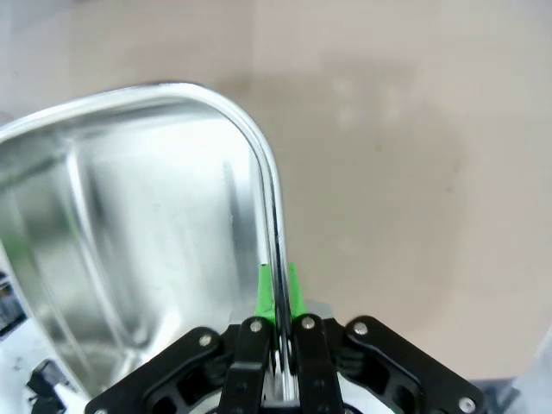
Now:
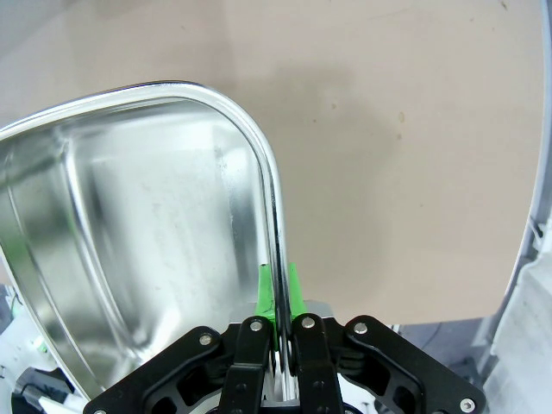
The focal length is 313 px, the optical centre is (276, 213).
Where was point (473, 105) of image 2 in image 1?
[539, 158]
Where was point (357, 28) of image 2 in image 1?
[415, 56]
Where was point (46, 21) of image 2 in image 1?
[66, 26]
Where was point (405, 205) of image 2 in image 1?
[449, 266]
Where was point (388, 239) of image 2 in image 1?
[425, 299]
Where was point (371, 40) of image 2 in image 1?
[430, 72]
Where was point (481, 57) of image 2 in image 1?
out of view
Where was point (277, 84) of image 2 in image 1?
[316, 117]
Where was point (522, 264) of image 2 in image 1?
out of view
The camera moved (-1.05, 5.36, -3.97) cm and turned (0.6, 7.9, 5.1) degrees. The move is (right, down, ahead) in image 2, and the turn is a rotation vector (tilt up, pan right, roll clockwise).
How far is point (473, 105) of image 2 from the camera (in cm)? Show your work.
Same point in image 1: (539, 158)
Lens distortion: too large to triangulate
Estimated depth ≈ 30.4 cm
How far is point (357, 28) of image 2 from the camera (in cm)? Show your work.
Same point in image 1: (415, 56)
Lens distortion: too large to triangulate
Estimated depth ≈ 28.8 cm
